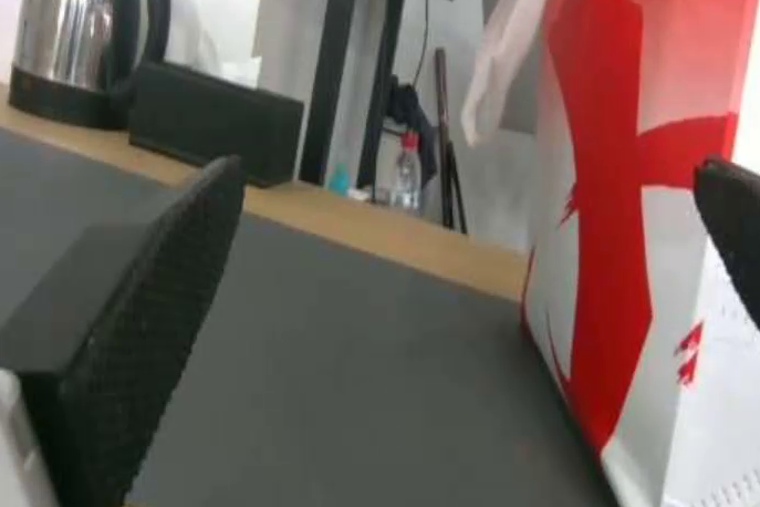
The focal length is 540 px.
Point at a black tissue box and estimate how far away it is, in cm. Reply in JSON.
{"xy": [212, 117], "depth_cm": 76.5}
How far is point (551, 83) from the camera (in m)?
0.406
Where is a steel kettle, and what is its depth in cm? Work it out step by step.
Pixel: (84, 22)
Edges: (22, 1), (168, 30)
Size in the image = √((168 − 22)² + (30 − 1)²) = 149 px
Actual size ≈ 20.2 cm
Depth = focal length × actual size ÷ size in the image = 540 × 20.2 ÷ 149 = 73.2 cm
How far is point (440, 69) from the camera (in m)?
2.575
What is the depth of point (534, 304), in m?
0.456
